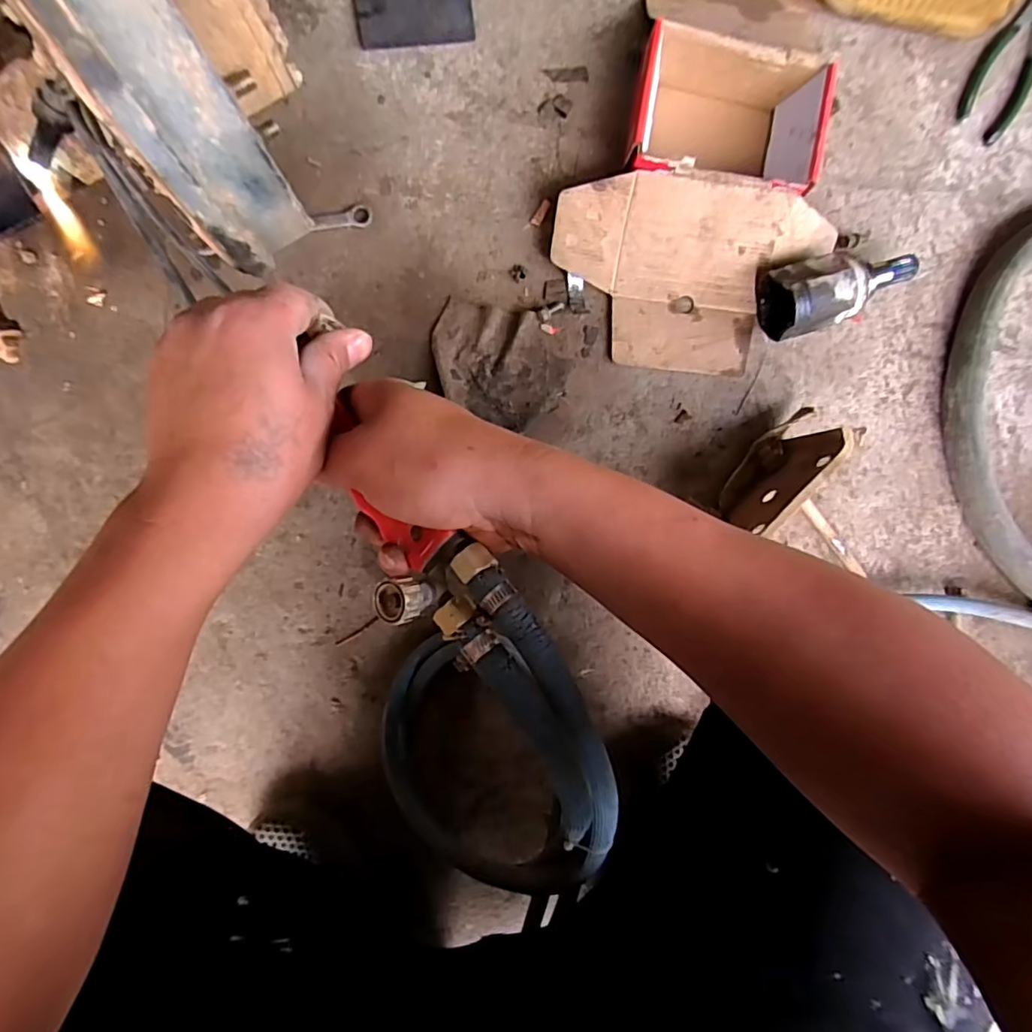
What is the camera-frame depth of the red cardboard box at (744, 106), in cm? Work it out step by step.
Edges: (635, 92), (828, 131)
Real size across the line of sight ~ 20.5 cm
Size in pixels = sqrt((828 - 635)**2 + (131 - 92)**2) = 197 px
Focal length ~ 570 px
Distance from the camera = focal length * real size / size in pixels = 570 * 20.5 / 197 = 59.3 cm
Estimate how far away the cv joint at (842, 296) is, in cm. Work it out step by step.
Edges: (756, 309), (919, 270)
Real size across the line of sight ~ 18.1 cm
Size in pixels = sqrt((919 - 756)**2 + (309 - 270)**2) = 168 px
Distance from the camera = focal length * real size / size in pixels = 570 * 18.1 / 168 = 61.4 cm
